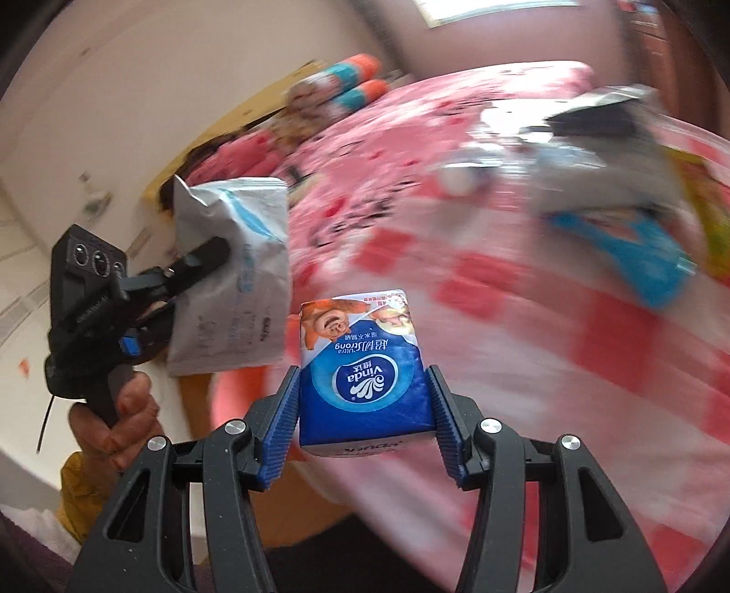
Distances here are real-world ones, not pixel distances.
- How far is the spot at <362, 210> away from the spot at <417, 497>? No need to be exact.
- 22 inches
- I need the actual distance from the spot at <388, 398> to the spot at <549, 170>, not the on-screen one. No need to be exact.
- 8 inches
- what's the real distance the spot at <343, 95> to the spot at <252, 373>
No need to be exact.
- 75 inches
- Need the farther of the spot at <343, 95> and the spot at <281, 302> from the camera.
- the spot at <343, 95>
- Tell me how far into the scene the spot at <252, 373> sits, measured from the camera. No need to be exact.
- 18 inches
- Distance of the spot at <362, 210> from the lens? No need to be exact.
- 23 inches
